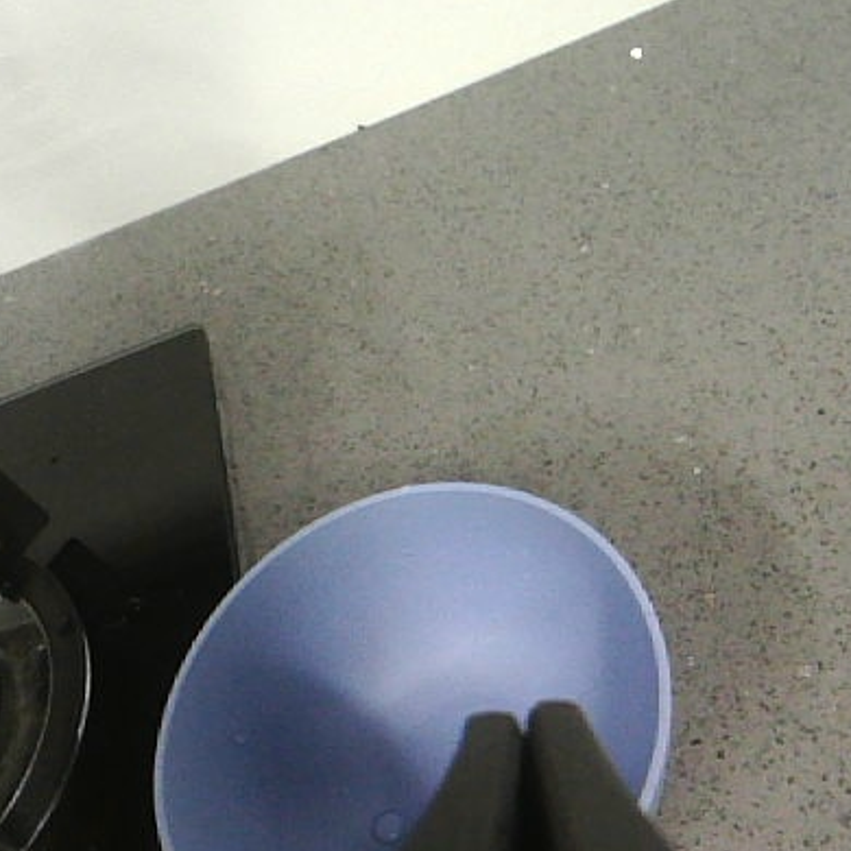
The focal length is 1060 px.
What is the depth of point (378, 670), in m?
0.370
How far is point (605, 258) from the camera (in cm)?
48.1
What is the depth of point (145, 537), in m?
0.450
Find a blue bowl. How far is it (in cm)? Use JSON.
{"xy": [433, 605], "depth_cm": 37.5}
